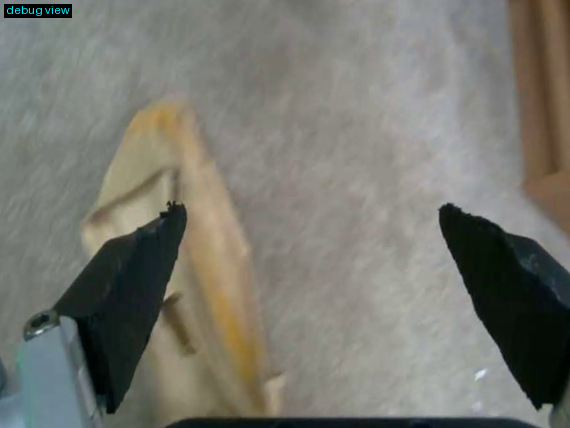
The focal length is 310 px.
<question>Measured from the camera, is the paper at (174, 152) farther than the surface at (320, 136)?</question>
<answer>no</answer>
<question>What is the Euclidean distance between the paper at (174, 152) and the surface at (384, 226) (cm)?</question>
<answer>22.4 centimetres</answer>
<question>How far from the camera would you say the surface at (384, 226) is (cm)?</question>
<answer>32.7 centimetres</answer>
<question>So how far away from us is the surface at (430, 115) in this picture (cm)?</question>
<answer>41.6 centimetres</answer>
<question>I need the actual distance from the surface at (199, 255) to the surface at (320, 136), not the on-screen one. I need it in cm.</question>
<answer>16.3 centimetres</answer>
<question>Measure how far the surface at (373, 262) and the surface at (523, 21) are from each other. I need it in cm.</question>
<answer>60.1 centimetres</answer>
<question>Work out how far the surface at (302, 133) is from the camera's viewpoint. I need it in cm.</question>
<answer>29.2 centimetres</answer>
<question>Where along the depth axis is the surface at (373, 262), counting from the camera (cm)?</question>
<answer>30.9 centimetres</answer>
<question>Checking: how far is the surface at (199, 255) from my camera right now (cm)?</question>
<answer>19.0 centimetres</answer>
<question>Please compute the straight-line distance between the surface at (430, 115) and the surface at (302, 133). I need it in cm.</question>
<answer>22.4 centimetres</answer>
